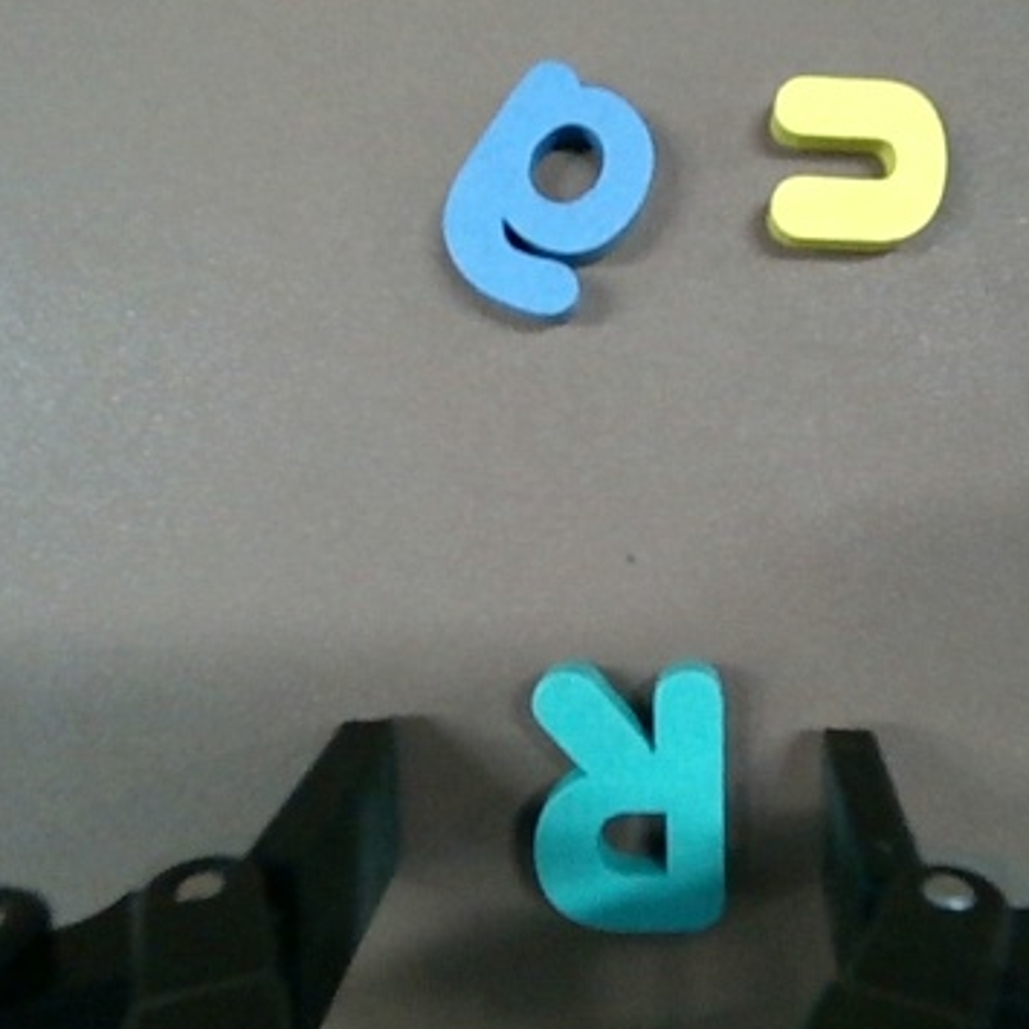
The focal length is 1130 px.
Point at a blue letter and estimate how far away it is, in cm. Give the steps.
Position in the image: (630, 775)
Endpoints: (628, 705), (628, 931)
Apparent size = 931 - 705 = 226 px
Actual size ≈ 2.9 cm
Distance from the camera = focal length × actual size / apparent size = 1130 × 2.9 / 226 = 14.5 cm
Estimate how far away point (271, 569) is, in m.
0.156
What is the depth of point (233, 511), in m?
0.157
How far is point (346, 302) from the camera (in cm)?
16.0
